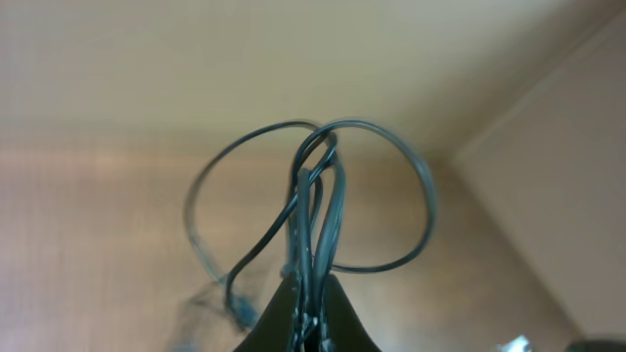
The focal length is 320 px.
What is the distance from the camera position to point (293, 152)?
0.659 metres

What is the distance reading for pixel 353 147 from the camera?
756 mm

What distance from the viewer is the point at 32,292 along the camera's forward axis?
1.057 ft

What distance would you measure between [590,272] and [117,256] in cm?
96.6

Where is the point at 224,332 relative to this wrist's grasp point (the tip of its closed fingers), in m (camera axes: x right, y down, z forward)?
(-0.107, 0.156, 0.287)

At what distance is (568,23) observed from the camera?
0.674 meters

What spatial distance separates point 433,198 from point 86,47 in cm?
73.1

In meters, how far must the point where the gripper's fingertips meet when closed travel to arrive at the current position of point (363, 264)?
0.482

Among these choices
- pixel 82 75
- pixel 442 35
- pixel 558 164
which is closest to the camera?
pixel 82 75

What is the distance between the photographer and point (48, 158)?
1.356 ft

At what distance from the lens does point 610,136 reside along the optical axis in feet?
2.340

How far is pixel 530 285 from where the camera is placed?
761 millimetres

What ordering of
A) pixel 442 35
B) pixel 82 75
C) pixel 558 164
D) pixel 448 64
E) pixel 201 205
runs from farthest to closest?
1. pixel 558 164
2. pixel 448 64
3. pixel 442 35
4. pixel 201 205
5. pixel 82 75

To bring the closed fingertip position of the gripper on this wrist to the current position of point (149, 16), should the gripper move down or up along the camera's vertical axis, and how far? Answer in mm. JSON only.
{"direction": "up", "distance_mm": 216}

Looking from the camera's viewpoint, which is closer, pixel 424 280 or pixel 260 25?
pixel 260 25

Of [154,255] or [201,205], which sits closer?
[154,255]

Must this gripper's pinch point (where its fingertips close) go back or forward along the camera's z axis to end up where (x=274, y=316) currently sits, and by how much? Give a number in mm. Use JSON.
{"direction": "back", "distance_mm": 29}

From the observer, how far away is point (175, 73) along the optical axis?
428 millimetres

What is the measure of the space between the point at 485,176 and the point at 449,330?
1.791ft

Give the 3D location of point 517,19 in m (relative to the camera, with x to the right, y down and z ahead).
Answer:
(0.391, -0.303, 0.602)

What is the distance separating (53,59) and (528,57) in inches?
34.53

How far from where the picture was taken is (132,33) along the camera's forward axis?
36.5 cm

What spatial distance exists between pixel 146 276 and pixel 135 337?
69 millimetres

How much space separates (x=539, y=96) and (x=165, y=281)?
957 mm

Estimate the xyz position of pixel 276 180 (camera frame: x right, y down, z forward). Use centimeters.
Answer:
(-6.9, 0.6, 58.2)

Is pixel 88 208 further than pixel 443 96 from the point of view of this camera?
No

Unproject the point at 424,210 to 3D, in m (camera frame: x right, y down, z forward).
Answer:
(0.259, 0.079, 0.746)
